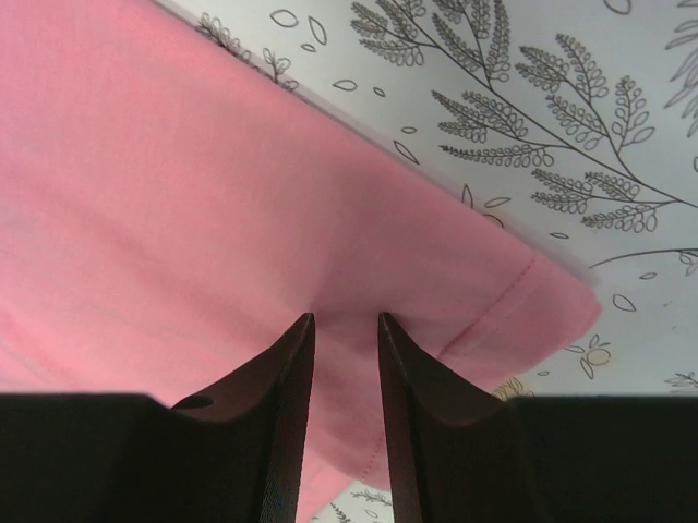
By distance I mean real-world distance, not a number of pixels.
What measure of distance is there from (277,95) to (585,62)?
0.249 feet

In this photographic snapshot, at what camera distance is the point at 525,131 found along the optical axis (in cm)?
11.0

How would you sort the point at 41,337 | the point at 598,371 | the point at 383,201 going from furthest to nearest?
1. the point at 41,337
2. the point at 598,371
3. the point at 383,201

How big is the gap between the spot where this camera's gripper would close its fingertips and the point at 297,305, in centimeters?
1.8

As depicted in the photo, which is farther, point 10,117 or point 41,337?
point 41,337

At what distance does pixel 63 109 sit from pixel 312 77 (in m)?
0.077

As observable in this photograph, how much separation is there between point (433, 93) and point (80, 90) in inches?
3.96

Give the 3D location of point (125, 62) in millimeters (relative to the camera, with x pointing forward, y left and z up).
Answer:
(116, 61, 56)

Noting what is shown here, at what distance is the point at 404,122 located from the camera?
0.373 feet

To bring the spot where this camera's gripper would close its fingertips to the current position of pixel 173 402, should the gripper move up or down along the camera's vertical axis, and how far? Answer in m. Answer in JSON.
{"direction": "down", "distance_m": 0.043}

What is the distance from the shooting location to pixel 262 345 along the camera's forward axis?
0.533ft

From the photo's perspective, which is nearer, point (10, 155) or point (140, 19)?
point (140, 19)

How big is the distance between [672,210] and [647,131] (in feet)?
0.081

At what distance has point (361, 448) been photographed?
19.2 centimetres

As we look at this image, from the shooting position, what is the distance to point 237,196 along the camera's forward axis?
13.1 centimetres

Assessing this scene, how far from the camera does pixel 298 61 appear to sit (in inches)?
4.32

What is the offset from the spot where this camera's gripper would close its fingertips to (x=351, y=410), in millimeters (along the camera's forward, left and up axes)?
(30, -2, -41)

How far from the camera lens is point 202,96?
0.117 m

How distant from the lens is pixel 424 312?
14.4 cm

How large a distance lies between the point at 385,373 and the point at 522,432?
0.298 ft

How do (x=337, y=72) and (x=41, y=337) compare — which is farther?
(x=41, y=337)

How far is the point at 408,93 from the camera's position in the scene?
0.109 m

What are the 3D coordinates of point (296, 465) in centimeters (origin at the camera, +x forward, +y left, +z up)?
(9.9, 1.2, -4.6)

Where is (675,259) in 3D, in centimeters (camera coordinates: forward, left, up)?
(12.1, -9.3, 0.2)

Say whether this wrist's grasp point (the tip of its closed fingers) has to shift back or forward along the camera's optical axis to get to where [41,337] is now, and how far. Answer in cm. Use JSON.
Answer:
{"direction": "forward", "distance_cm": 3.9}

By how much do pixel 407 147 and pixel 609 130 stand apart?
0.050 metres

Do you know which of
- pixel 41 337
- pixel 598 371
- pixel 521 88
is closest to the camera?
pixel 521 88
